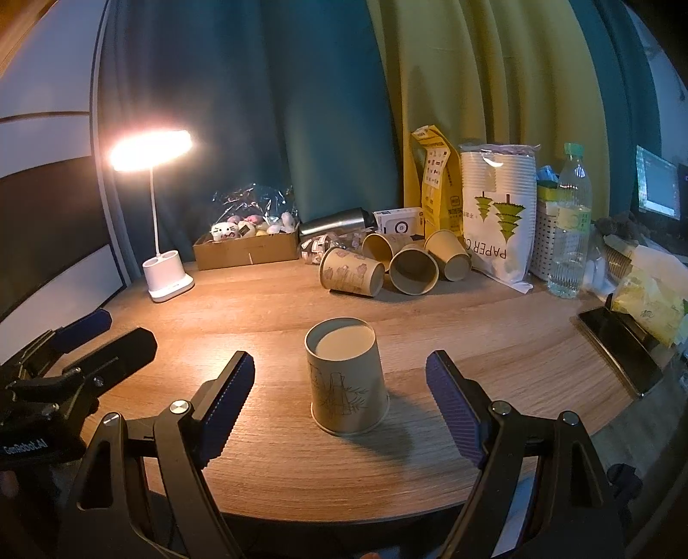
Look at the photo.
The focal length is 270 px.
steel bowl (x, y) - No steel bowl in this image
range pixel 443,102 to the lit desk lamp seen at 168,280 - 751 mm
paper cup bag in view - 1
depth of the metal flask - 597 mm
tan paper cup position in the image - 346,381
